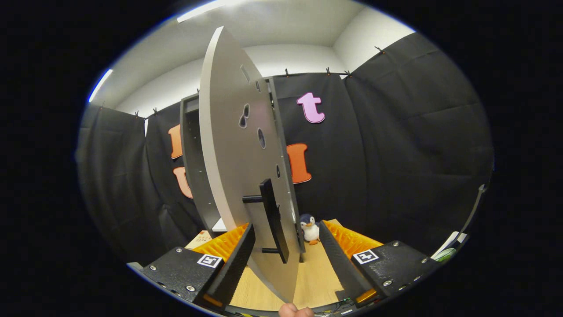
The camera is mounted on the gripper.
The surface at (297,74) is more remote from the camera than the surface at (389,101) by 0.27 m.
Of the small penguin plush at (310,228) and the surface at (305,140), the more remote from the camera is the surface at (305,140).
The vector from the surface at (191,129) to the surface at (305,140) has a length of 0.69 m.
